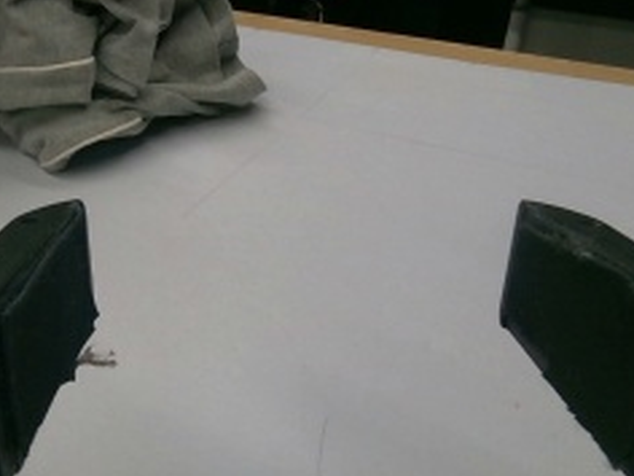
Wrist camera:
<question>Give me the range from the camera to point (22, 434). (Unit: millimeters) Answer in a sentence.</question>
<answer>Along the camera's viewing axis, point (22, 434) is 70 millimeters out.</answer>
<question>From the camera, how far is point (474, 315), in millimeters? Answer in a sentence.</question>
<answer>Point (474, 315) has a depth from the camera of 247 millimeters.</answer>
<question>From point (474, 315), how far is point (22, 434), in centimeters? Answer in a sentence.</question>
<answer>Taking depth into account, point (474, 315) and point (22, 434) are 20.3 centimeters apart.</answer>
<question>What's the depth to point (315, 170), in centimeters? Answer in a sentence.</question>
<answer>Point (315, 170) has a depth from the camera of 33.5 centimeters.</answer>
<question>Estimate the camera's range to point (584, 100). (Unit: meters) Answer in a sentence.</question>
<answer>Point (584, 100) lies at roughly 0.420 meters from the camera.</answer>
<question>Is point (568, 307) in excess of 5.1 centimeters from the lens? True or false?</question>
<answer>true</answer>
